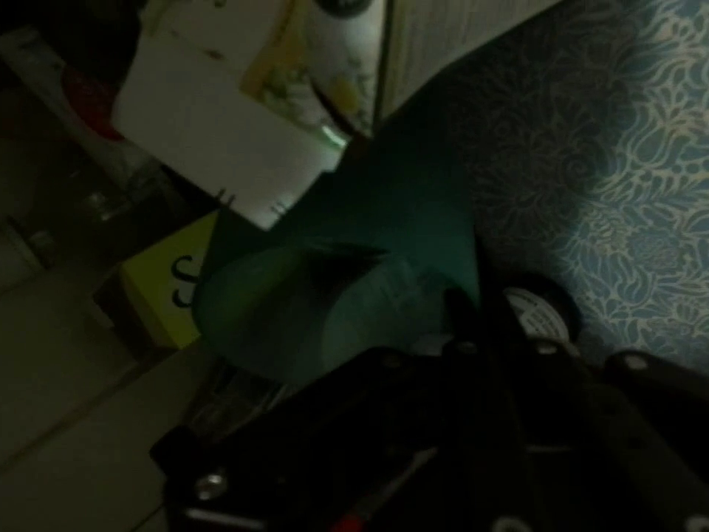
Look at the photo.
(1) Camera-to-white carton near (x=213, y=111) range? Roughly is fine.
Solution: It's about 131 millimeters away.
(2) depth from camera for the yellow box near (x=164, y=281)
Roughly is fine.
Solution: About 256 millimeters from the camera.
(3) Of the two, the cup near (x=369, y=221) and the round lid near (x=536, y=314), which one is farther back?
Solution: Probably the round lid.
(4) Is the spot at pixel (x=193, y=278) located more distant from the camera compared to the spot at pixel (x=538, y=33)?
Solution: yes
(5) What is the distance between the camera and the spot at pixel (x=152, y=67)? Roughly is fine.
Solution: Roughly 136 millimeters from the viewpoint.
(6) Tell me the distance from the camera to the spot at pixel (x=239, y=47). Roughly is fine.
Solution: Around 129 millimeters.
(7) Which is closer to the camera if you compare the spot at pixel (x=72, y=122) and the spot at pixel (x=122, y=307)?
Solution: The spot at pixel (x=72, y=122) sits closer.
